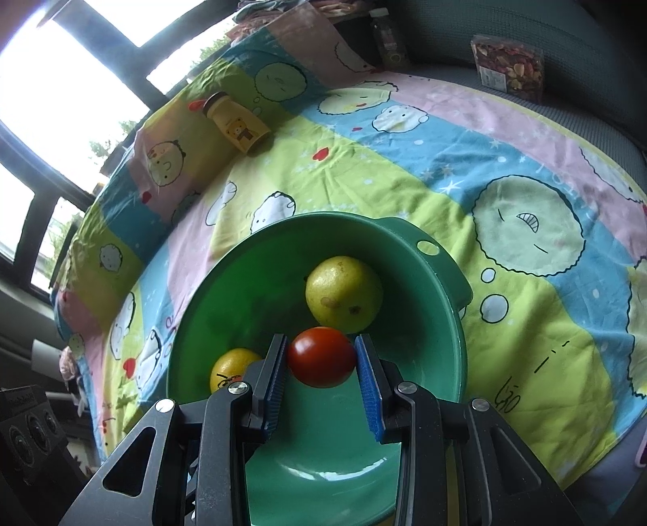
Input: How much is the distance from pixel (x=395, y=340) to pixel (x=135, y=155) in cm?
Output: Roughly 60.0 cm
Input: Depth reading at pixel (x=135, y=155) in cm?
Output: Roughly 38.6 cm
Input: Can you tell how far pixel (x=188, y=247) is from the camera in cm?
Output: Roughly 36.5 cm
